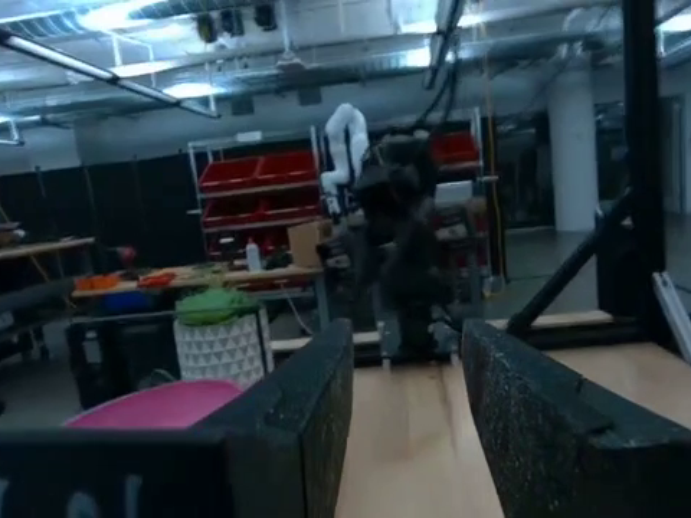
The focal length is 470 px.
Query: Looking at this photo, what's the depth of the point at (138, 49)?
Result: around 469 centimeters
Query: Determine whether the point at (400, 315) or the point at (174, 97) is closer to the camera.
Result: the point at (400, 315)
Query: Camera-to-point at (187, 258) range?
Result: around 433 centimeters
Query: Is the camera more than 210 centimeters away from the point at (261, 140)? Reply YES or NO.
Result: YES
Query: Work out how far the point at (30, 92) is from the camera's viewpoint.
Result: around 492 centimeters
